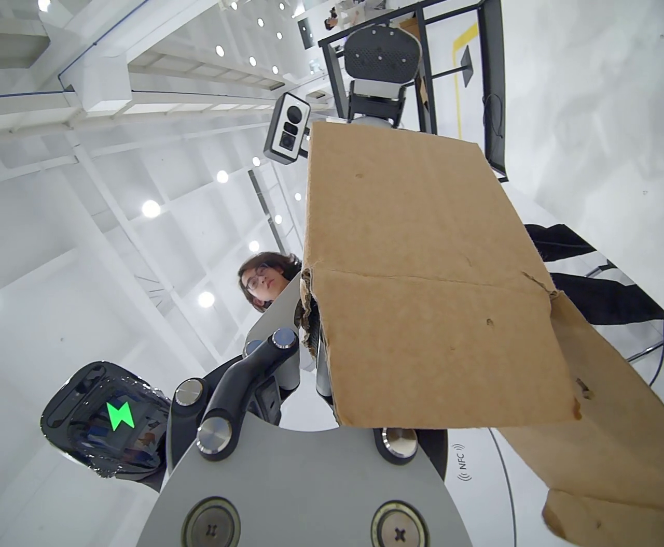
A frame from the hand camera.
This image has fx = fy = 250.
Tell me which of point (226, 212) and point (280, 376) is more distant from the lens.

point (226, 212)

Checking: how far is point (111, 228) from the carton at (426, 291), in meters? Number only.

3.55

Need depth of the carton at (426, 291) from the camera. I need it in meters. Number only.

0.08

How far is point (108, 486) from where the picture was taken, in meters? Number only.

2.51

